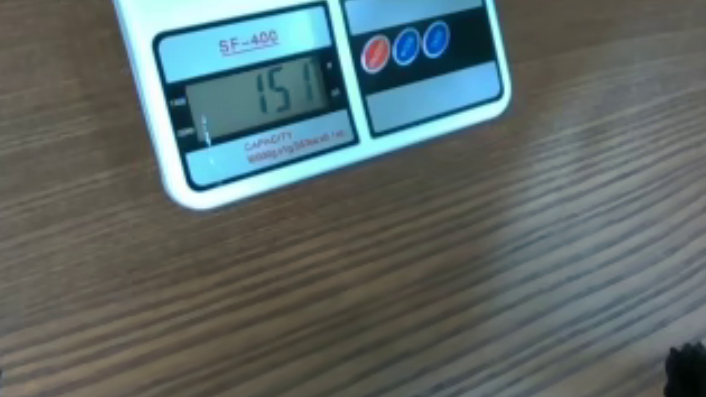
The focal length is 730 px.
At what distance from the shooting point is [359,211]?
292 millimetres

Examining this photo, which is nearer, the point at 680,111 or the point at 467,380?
the point at 467,380

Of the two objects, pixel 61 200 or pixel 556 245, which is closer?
pixel 61 200

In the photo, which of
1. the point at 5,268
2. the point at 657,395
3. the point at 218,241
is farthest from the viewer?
the point at 657,395

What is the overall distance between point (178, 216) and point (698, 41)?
0.953ft

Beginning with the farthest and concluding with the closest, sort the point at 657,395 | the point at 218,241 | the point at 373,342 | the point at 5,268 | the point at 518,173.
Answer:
the point at 657,395 → the point at 518,173 → the point at 373,342 → the point at 218,241 → the point at 5,268

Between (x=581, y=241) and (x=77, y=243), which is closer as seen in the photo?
(x=77, y=243)

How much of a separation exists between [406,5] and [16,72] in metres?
0.14

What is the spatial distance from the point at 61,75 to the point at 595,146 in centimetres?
23.9

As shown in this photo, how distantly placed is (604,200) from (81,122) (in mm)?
236

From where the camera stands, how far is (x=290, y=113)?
0.26 metres

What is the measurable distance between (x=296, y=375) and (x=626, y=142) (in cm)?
19.7

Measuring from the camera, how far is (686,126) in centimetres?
37.5

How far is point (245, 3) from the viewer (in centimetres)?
25.2

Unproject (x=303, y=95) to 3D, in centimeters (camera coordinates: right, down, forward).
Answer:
(-1.8, -3.8, 26.5)

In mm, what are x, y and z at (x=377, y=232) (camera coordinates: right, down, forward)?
(10, 13, 295)

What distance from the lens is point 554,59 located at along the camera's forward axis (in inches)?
13.37

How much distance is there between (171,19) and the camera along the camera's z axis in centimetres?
24.1

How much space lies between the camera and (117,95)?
25.4cm

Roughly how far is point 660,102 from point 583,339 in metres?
0.13

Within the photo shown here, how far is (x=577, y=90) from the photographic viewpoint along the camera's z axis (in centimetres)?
34.5

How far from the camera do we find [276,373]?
27.4cm

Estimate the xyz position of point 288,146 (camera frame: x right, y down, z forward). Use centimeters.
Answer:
(-2.4, -1.9, 26.4)
